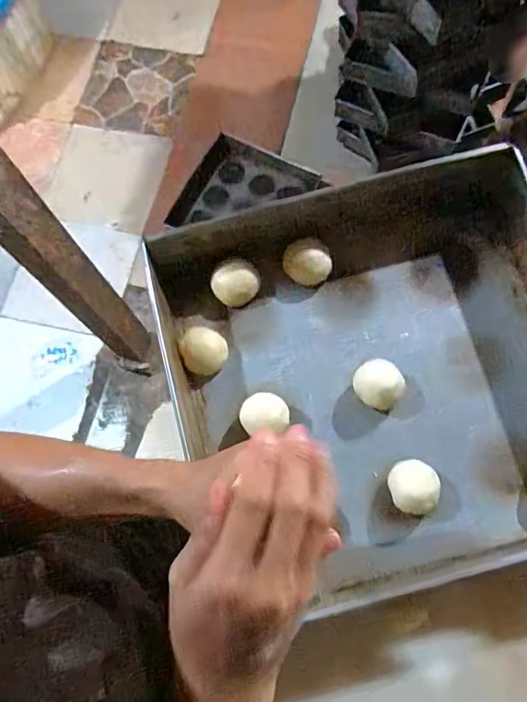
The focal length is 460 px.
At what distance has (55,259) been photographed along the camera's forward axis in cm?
103.6

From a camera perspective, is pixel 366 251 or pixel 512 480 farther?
pixel 366 251

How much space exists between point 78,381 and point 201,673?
1476 mm

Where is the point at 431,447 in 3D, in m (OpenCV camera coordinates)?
(0.184, 0.109, 0.476)

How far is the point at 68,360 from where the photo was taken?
161.0cm

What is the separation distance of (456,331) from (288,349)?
7.65 inches

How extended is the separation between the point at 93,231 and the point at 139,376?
0.56 metres

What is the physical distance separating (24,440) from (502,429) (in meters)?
0.46

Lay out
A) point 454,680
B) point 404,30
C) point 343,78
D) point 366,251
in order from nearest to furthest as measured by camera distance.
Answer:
point 454,680 → point 366,251 → point 404,30 → point 343,78

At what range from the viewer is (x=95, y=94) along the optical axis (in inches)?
81.23

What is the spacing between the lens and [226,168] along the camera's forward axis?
6.028 feet

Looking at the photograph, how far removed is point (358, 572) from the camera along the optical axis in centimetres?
42.9

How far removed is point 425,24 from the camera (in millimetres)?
1355

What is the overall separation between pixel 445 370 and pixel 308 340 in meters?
0.16

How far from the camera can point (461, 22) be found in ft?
4.38

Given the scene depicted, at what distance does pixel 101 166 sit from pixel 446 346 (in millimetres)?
1874

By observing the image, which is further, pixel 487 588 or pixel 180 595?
pixel 487 588

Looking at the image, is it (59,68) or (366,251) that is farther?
(59,68)

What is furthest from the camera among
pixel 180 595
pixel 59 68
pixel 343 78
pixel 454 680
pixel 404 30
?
pixel 59 68

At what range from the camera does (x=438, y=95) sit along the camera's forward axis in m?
1.53

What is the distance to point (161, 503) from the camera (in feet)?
1.00

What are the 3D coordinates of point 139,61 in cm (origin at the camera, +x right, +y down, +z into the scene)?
(-47.7, -109.6, 209.2)

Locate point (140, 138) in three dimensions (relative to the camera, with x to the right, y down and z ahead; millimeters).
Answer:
(-468, -787, 2004)
